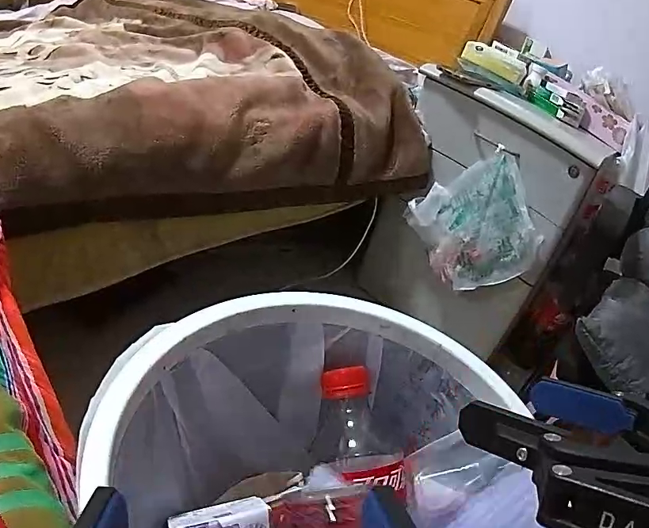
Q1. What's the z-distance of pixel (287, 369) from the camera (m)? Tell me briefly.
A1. 0.298 m from the camera.

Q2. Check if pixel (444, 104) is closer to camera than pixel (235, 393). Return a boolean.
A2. False

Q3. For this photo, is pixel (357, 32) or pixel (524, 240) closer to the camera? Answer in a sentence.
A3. It's pixel (524, 240).

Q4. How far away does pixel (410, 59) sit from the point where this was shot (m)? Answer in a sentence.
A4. It's roughly 1.276 m from the lens.

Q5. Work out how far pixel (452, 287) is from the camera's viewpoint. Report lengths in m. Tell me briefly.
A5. Roughly 0.953 m.

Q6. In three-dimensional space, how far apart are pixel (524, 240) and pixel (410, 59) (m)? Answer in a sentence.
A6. They're about 0.687 m apart.

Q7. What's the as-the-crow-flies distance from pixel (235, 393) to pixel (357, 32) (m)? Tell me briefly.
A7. Just about 1.345 m.

